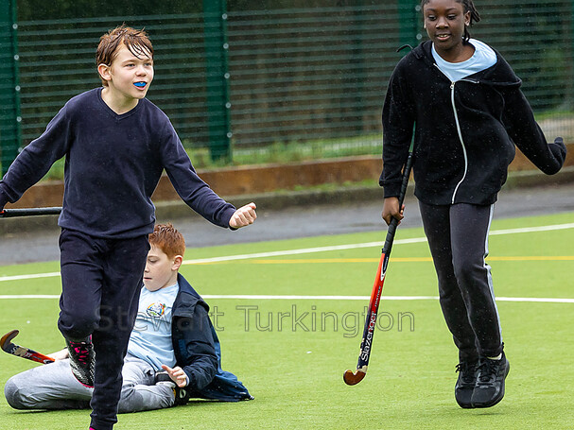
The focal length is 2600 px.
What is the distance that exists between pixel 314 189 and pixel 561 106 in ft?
15.4

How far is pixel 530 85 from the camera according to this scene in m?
35.5

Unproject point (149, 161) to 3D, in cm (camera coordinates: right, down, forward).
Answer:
(-55, -22, 1042)

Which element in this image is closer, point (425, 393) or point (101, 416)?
point (101, 416)

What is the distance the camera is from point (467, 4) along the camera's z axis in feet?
38.4

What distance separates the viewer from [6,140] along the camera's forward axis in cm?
2945

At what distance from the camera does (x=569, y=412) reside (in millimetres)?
11084

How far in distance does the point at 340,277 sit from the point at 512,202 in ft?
37.5

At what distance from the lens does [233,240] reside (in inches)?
1046

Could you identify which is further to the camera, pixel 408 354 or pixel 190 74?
pixel 190 74

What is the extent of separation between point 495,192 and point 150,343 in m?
1.99

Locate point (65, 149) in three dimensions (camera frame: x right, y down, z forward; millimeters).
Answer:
(-890, -262, 10451)

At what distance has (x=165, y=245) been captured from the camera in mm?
12634

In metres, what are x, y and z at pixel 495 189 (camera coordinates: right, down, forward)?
(0.93, -0.11, 11.62)

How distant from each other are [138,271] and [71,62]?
20.0 meters

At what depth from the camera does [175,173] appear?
1039 cm

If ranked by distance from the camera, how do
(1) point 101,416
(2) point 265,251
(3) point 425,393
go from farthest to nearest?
1. (2) point 265,251
2. (3) point 425,393
3. (1) point 101,416

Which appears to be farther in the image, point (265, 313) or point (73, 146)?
point (265, 313)

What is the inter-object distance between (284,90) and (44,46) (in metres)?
3.93

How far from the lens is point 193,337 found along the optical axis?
40.8ft

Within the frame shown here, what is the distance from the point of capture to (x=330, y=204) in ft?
106

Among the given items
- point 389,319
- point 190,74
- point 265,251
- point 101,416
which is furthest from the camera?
point 190,74

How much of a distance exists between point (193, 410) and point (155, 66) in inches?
738
